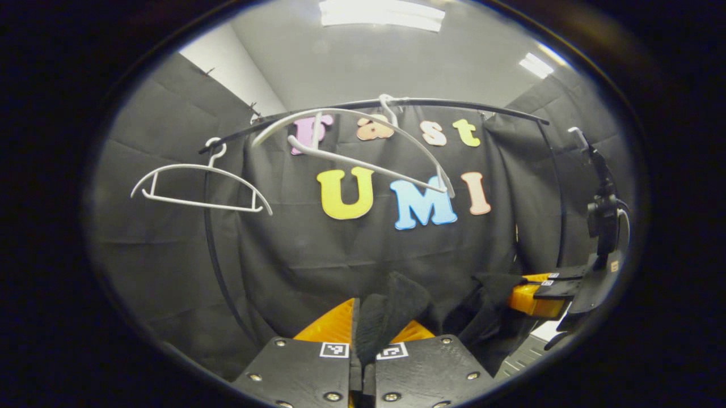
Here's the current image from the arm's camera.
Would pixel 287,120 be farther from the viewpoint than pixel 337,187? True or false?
false
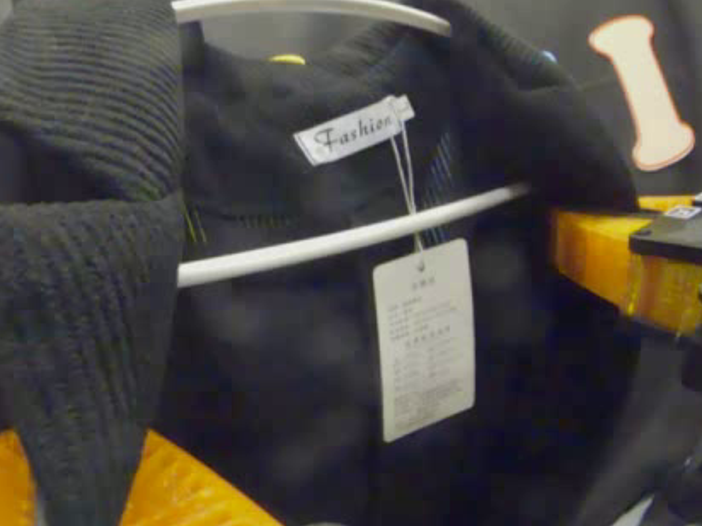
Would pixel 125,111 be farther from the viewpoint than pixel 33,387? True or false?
true
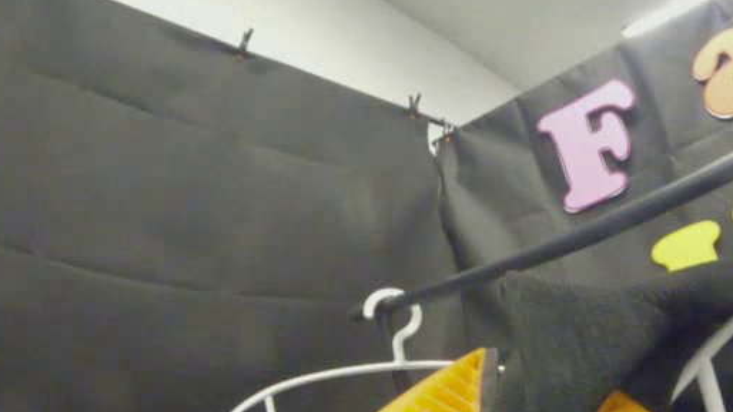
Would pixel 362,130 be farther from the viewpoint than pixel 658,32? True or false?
true
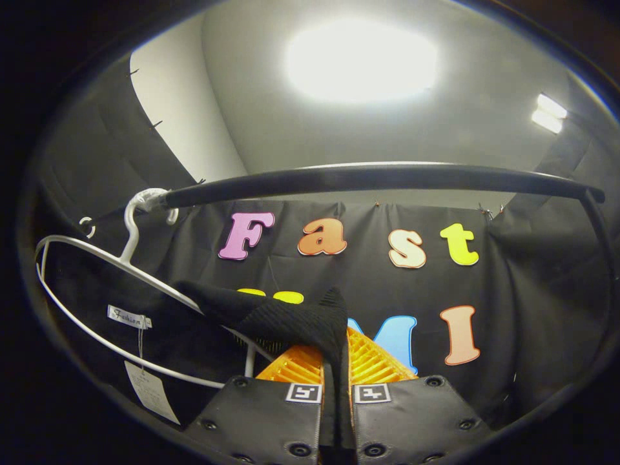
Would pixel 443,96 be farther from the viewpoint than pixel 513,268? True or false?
true
